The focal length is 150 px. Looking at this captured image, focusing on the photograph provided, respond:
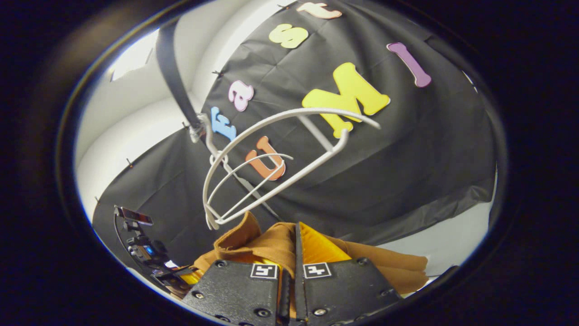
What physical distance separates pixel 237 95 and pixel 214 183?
2.333ft

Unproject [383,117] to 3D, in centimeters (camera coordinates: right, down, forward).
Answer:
(43.6, -26.4, 54.9)

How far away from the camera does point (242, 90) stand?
0.78 metres

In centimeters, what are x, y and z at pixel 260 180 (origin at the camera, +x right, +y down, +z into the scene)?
(-23.1, 11.9, 108.1)

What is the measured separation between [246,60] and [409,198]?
1.52m

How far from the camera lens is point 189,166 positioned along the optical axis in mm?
931

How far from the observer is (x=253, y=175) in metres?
1.09

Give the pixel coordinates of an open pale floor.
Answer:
(452,244)

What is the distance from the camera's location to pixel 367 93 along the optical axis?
524 millimetres

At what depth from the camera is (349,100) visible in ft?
1.90

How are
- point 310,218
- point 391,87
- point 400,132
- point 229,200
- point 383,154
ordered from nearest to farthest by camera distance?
1. point 391,87
2. point 400,132
3. point 383,154
4. point 229,200
5. point 310,218

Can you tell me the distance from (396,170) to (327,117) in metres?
0.50

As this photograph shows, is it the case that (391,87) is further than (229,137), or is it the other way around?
(229,137)

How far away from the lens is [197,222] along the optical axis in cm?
100.1

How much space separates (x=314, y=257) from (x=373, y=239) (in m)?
1.42

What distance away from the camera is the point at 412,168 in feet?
2.01

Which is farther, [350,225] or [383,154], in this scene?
[350,225]

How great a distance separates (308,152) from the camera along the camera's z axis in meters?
0.81
